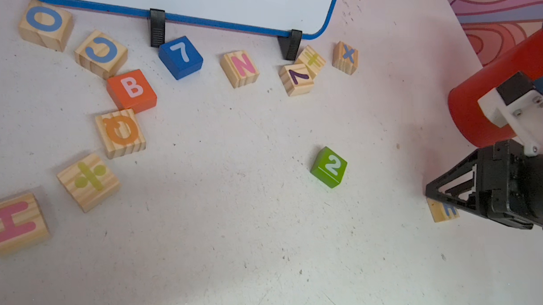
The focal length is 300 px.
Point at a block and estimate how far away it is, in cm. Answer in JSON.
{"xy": [11, 220], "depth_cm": 18.8}
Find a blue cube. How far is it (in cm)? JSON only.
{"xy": [181, 57], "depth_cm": 27.9}
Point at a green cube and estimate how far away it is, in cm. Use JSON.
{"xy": [329, 166], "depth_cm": 30.7}
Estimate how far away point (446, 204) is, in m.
0.350
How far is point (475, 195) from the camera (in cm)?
30.9
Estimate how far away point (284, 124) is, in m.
0.322
